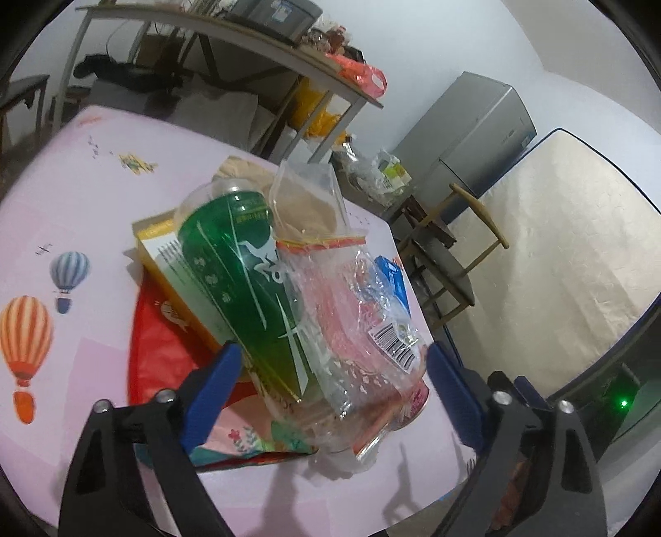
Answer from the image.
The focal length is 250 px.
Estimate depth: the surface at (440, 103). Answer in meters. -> The estimated depth of the surface at (440, 103) from the camera is 1.568m.
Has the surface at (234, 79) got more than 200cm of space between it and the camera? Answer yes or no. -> No
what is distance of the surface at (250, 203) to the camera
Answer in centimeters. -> Relative to the camera, the surface at (250, 203) sits at a depth of 13.4cm.
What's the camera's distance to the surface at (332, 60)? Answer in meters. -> The depth of the surface at (332, 60) is 0.536m.
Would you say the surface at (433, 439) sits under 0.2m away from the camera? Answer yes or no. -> No
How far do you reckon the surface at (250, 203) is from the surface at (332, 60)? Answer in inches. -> The surface at (332, 60) lies at a distance from the surface at (250, 203) of about 28.2in.
